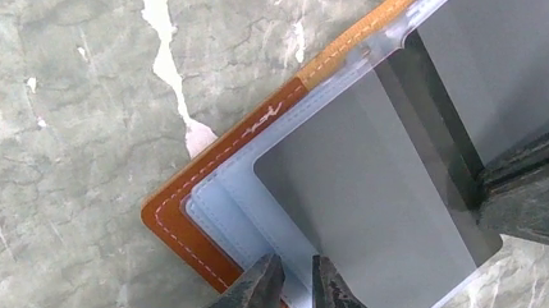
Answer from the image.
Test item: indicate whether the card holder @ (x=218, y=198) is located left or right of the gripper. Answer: Relative to the gripper, the card holder @ (x=218, y=198) is on the left.
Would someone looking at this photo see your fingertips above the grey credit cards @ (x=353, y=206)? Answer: No.
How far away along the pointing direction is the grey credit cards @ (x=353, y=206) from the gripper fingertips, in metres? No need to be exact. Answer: The approach depth from the fingertips to the grey credit cards @ (x=353, y=206) is about 0.02 meters.
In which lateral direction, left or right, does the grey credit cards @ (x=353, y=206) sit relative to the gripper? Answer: The lateral correction needed for the grey credit cards @ (x=353, y=206) is to the right.
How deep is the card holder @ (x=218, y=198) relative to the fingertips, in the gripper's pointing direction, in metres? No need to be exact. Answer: Depth-wise, along the approach, the card holder @ (x=218, y=198) lies in front of the fingers by 0.01 meters.
